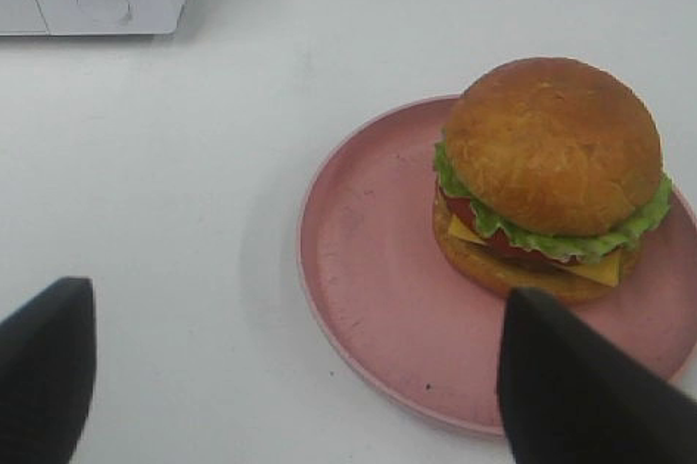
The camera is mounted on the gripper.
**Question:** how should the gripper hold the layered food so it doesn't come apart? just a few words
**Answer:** gently, from both sides

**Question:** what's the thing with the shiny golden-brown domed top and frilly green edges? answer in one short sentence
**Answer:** it's a burger with lettuce in it.

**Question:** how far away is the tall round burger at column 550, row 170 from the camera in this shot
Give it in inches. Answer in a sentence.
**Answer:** From the viewpoint of this photo, the tall round burger at column 550, row 170 is 12.8 inches away.

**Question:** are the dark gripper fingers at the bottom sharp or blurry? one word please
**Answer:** blurry

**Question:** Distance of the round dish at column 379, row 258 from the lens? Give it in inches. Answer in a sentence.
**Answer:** In this image, the depth of the round dish at column 379, row 258 is roughly 15.8 inches.

